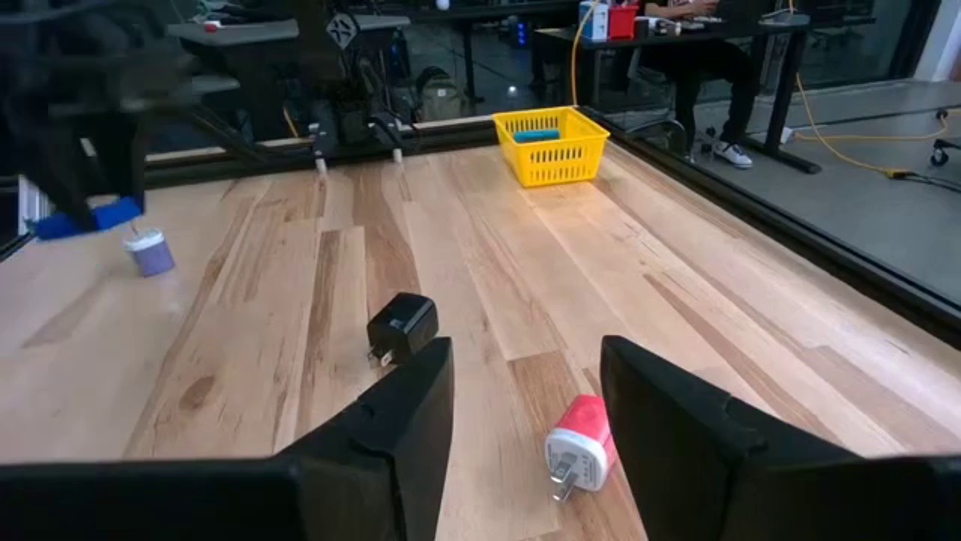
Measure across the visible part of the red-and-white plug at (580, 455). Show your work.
True size ≈ 3.8 cm
Edge pixels: (569, 408), (590, 491)
Size in pixels = √((590 − 569)² + (491 − 408)²) = 86 px
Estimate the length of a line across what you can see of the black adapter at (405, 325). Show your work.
True size ≈ 5.4 cm
Edge pixels: (374, 356), (432, 299)
Size in pixels = √((432 − 374)² + (356 − 299)²) = 81 px
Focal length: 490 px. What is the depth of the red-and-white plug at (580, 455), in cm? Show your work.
Distance from the camera = focal length × true size ÷ size in pixels = 490 × 3.8 ÷ 86 = 21.7 cm
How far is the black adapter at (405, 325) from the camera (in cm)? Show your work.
Distance from the camera = focal length × true size ÷ size in pixels = 490 × 5.4 ÷ 81 = 32.7 cm
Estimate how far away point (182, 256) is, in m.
0.50
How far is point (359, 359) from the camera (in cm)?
33.6
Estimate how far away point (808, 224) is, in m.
0.43
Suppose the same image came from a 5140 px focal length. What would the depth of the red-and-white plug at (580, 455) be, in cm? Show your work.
Distance from the camera = focal length × true size ÷ size in pixels = 5140 × 3.8 ÷ 86 = 227.1 cm
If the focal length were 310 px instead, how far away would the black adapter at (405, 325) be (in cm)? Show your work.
Distance from the camera = focal length × true size ÷ size in pixels = 310 × 5.4 ÷ 81 = 20.7 cm
